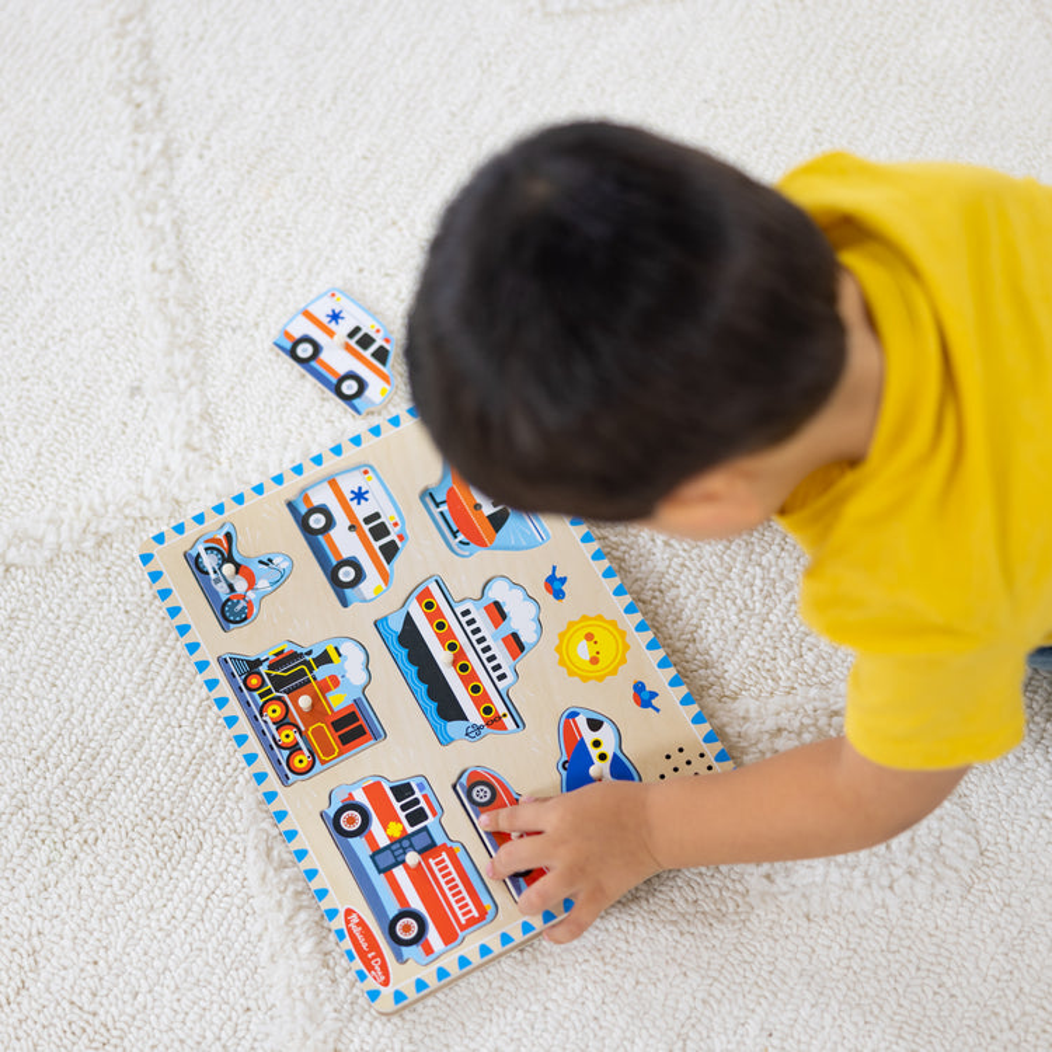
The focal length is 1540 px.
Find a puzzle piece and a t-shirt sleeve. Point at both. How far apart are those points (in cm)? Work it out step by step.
Puzzle piece: pixel (341, 349), depth ≈ 102.3 cm
T-shirt sleeve: pixel (936, 707), depth ≈ 72.2 cm
Gap in the image plane ≈ 37.3 cm
Depth gap = 102.3 − 72.2 = 30.1 cm
Straight-line distance = √(gap in the image plane² + depth gap²) = √(37.3² + 30.1²) = 47.9 cm
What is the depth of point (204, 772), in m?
0.939
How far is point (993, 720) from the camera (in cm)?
73.4
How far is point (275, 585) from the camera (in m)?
0.953
